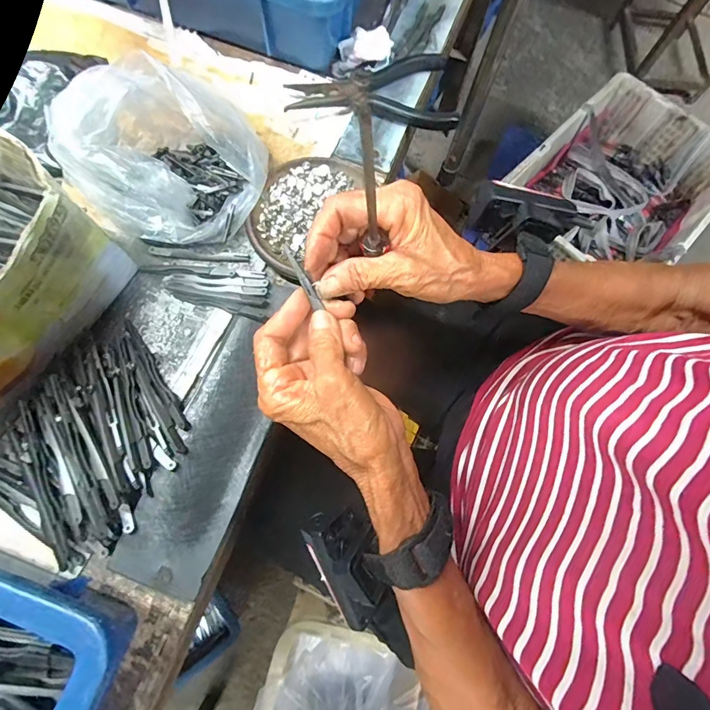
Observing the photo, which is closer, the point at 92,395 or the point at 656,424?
the point at 656,424

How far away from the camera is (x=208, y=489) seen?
26.5 centimetres

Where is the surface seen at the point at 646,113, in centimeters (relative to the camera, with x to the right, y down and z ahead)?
(67.0, -55.6, 93.8)

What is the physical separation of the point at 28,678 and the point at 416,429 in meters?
0.375

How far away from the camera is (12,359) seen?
9.84 inches

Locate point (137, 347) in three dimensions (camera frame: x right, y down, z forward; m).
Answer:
(-0.159, -0.005, 0.299)

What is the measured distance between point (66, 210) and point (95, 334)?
96mm

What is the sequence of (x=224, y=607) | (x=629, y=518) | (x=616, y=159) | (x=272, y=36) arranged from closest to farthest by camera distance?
(x=629, y=518)
(x=272, y=36)
(x=224, y=607)
(x=616, y=159)

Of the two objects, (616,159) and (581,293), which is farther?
(616,159)

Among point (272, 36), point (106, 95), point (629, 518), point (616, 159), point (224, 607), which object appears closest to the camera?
point (629, 518)

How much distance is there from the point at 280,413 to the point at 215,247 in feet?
0.568

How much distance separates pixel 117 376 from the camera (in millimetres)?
281

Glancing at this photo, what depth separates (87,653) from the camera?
0.184 m

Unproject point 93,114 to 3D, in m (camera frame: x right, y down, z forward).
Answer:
(-0.170, -0.157, 0.266)

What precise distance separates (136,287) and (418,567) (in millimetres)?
284

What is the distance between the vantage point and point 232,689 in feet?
2.564

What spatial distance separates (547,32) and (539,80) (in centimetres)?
21.2

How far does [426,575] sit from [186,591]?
147mm

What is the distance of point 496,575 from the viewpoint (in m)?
0.256

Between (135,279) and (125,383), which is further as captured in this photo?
(135,279)

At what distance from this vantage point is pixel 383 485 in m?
0.220

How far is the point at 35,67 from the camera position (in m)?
0.348

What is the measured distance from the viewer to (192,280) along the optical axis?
31.5 cm
